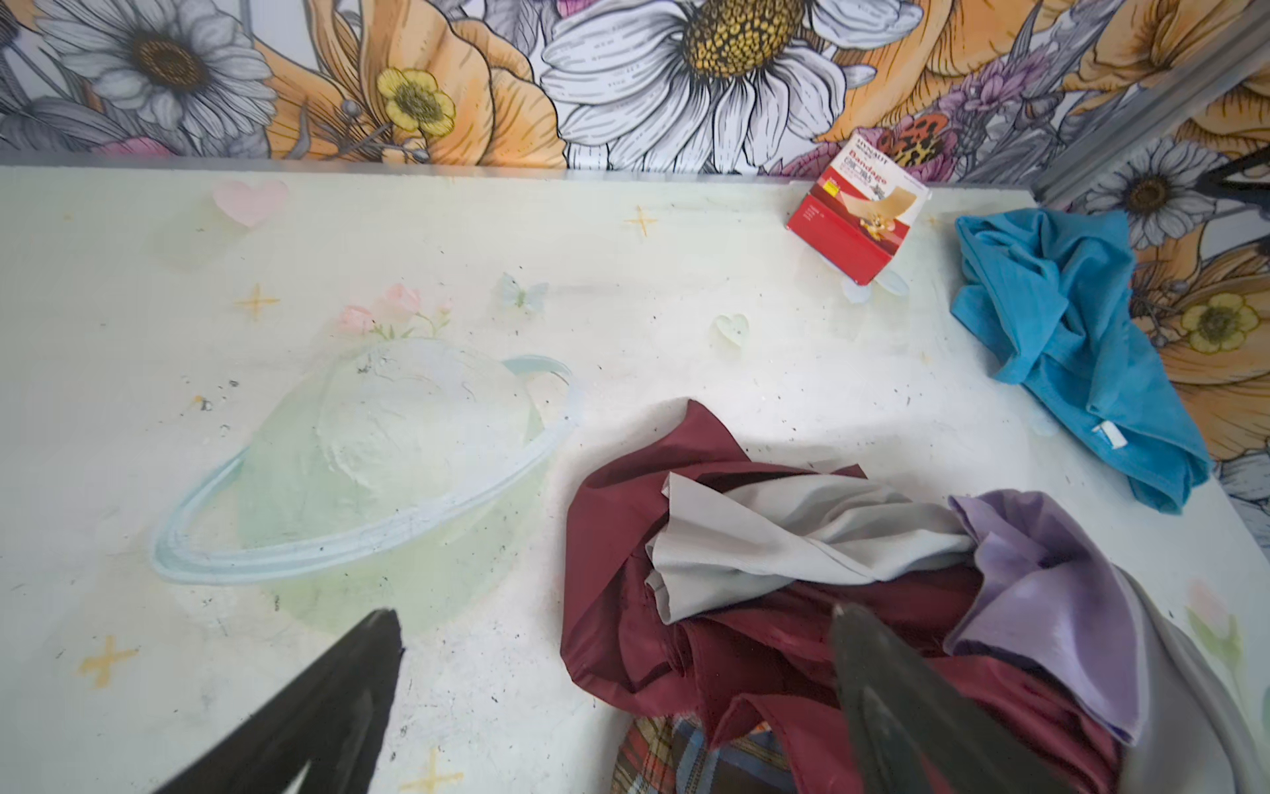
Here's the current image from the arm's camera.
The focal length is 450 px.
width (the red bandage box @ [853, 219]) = 0.103 m.
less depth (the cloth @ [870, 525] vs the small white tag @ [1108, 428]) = The cloth.
